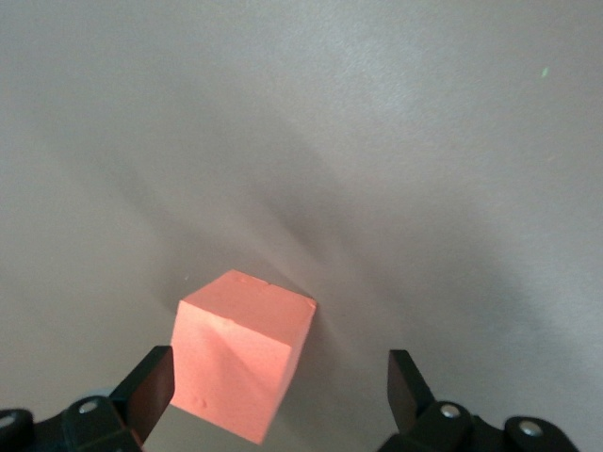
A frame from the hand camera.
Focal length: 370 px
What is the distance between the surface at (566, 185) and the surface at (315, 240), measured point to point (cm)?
13.7cm
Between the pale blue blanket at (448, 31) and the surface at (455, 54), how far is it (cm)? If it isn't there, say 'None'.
None
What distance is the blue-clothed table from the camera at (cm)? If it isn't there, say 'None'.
None
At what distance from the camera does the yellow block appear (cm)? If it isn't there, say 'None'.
None
